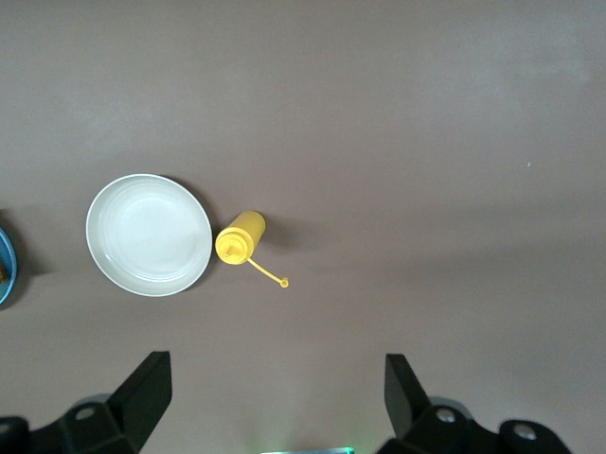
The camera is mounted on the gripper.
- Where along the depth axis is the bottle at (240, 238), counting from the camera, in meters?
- approx. 0.434 m
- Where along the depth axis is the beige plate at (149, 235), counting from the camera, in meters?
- approx. 0.590 m
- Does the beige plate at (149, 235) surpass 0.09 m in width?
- yep
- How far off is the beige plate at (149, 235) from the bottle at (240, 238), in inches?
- approx. 9.3 in
